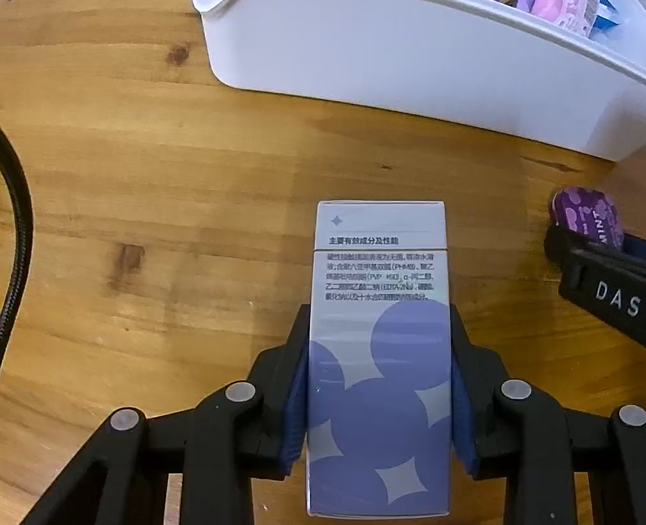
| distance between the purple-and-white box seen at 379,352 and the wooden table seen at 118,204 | 5.6 inches |
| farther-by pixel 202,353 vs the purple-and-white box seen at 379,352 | 2.2 inches |
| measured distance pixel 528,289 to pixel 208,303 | 6.2 inches |
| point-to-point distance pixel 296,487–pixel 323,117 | 7.2 inches |
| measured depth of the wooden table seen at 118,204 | 6.7 inches |
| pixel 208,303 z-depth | 6.4 inches |
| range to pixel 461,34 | 6.0 inches |
